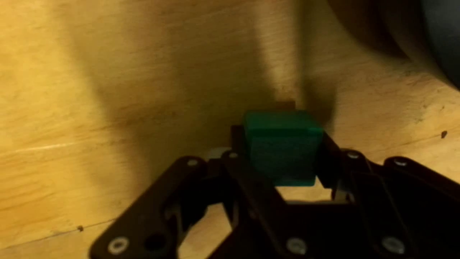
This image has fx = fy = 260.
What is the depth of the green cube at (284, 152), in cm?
16.3
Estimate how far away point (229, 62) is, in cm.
16.8
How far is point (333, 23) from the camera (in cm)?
16.2
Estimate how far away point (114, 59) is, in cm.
16.2
